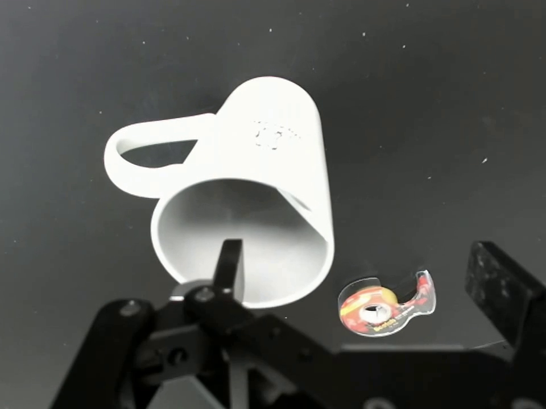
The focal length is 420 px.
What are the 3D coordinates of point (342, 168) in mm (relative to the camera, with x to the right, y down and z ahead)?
(52, -27, 314)

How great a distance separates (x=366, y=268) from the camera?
0.375 meters

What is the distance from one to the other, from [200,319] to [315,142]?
0.139 metres

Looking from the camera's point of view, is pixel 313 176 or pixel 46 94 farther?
pixel 46 94

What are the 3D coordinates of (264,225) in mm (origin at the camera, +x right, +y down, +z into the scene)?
(-5, 13, 261)

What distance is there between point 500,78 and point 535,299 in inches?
7.49

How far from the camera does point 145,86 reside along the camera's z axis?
288 millimetres

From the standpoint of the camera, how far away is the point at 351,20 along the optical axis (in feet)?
0.818

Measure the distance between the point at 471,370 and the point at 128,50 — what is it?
0.268 m

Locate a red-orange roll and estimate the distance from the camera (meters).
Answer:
(383, 311), 0.386 meters

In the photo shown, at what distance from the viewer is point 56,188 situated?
353 mm

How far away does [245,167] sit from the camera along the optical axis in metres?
0.171

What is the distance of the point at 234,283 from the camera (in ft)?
0.414

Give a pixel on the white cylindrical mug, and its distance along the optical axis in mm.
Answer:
[278, 147], 194 mm

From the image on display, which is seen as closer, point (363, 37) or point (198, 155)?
point (198, 155)

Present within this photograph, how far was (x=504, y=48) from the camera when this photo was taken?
0.251 meters

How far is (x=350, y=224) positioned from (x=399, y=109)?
4.16 inches

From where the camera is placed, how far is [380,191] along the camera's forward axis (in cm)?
32.3

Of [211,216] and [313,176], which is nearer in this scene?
[313,176]
